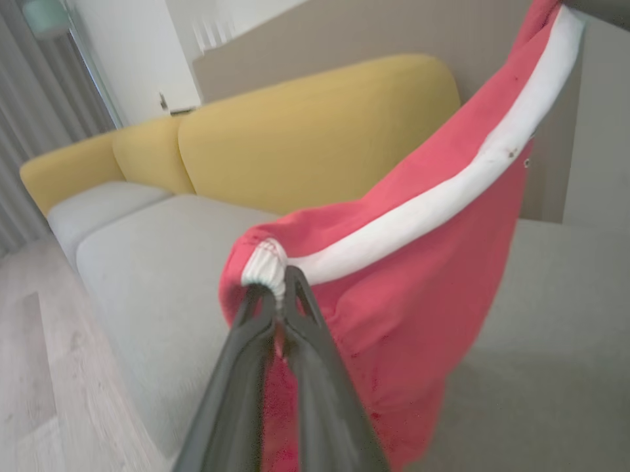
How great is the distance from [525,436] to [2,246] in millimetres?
3545

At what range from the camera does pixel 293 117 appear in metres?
0.838

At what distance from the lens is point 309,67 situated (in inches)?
43.20

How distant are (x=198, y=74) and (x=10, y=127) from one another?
207.2 centimetres

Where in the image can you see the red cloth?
[415,275]

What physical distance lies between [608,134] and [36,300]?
2.406m

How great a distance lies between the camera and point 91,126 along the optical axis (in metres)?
2.752

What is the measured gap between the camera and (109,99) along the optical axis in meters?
2.631

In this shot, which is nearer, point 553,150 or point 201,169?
point 553,150

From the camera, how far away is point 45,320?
1.324 m

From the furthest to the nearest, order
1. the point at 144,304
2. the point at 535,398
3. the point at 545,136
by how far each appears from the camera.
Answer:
1. the point at 545,136
2. the point at 144,304
3. the point at 535,398

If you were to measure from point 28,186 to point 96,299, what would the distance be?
1886mm

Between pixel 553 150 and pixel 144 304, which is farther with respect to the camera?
pixel 553 150

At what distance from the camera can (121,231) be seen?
3.560ft

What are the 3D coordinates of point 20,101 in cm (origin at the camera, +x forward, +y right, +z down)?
(235.4, -242.5, -113.2)

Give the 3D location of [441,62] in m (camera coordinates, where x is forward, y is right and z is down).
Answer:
(0.775, 0.286, -0.396)

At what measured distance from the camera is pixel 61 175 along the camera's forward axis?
203.2 cm

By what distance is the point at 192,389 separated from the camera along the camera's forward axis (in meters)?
0.468
